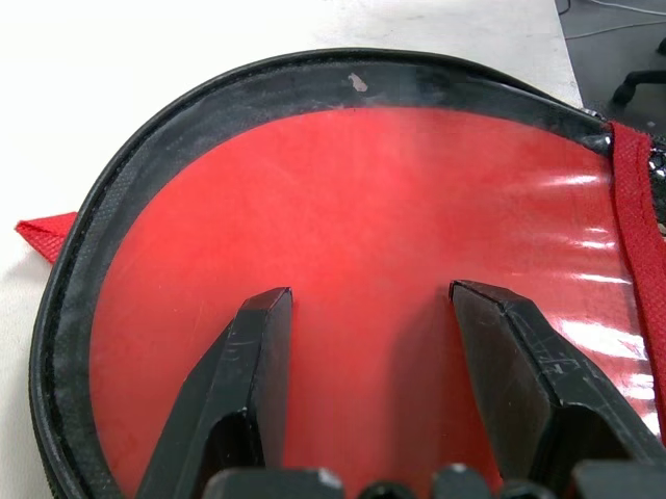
Work out whether the red fabric @ (395, 208) or pixel (4, 431) is the more distant one. Tell me briefly.
The red fabric @ (395, 208) is further away.
which of pixel (434, 412) and pixel (224, 179) does the camera see from farther away
Tell me briefly.
Pixel (224, 179) is more distant.
Give the depth of pixel (37, 386) relative to the camera. Tell me briefly.
8.8 cm.
Tell me how far it is between pixel (122, 156) and the red fabric @ (395, 208). Tell me briefly.
Around 8.5 cm.
